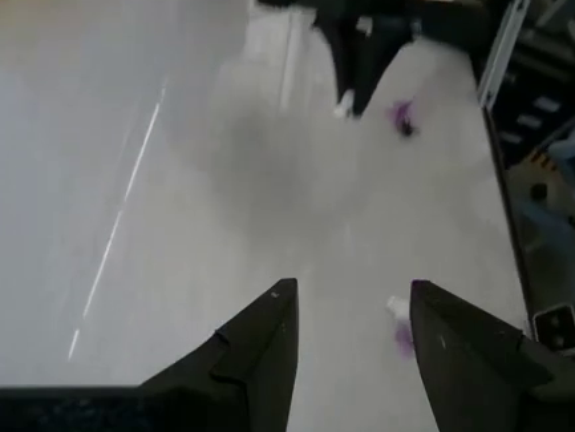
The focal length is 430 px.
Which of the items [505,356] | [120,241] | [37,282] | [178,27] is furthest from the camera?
[178,27]

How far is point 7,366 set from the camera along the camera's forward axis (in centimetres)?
26.3

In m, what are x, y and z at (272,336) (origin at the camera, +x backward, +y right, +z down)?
(-0.074, -0.002, 0.021)

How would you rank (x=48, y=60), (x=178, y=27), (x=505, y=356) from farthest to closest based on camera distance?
(x=178, y=27) → (x=48, y=60) → (x=505, y=356)

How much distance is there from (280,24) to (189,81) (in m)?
0.15

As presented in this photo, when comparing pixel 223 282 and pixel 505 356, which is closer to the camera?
pixel 505 356

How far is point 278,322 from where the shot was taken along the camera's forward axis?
0.08 meters

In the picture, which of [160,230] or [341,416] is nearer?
[341,416]

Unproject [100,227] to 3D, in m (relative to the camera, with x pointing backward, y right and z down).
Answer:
(-0.321, -0.135, 0.009)

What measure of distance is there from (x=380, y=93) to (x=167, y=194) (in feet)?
0.92

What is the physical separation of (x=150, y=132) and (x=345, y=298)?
217mm

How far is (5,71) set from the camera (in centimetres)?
36.2

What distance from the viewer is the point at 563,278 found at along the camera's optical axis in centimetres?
161.3

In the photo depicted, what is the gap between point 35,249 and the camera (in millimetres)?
301

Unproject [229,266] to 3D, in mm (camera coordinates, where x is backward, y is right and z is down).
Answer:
(-336, -44, 39)

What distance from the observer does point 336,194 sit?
0.40 meters

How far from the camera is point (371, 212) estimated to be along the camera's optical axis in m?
0.41

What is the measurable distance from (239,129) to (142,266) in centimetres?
15.9

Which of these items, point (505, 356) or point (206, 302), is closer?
point (505, 356)

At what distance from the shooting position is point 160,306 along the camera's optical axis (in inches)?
12.04

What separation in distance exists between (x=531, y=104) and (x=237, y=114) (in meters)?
0.51

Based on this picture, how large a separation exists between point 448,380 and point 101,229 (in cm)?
29.3

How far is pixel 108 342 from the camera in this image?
28.5 centimetres
